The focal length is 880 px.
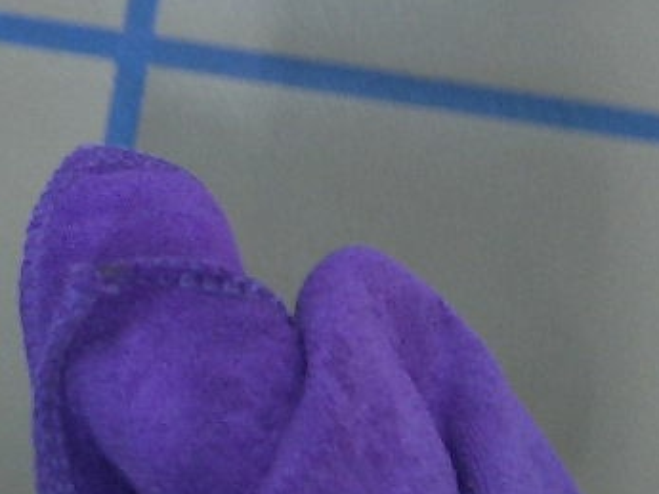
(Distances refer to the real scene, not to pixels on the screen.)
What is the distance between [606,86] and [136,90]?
149 mm

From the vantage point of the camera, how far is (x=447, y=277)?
0.276 metres

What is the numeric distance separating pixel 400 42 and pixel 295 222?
0.067 metres

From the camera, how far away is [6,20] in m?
0.274

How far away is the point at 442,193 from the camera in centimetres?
27.9

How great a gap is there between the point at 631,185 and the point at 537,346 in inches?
2.33

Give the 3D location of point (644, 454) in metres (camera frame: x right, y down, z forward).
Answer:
(0.095, 0.063, 0.274)

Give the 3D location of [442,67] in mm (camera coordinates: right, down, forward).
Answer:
(36, -57, 284)

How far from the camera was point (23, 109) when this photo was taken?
0.271 meters

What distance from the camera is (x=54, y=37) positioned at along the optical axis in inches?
10.81

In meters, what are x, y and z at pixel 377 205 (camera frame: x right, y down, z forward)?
(0.015, -0.013, 0.277)

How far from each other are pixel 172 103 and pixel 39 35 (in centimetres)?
4.8

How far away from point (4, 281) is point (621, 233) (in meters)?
0.191

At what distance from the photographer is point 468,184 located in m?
0.280

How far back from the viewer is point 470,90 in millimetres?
284

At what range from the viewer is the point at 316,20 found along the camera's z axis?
0.926 feet

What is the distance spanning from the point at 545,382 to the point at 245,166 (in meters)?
0.113

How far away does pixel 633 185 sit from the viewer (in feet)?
0.932
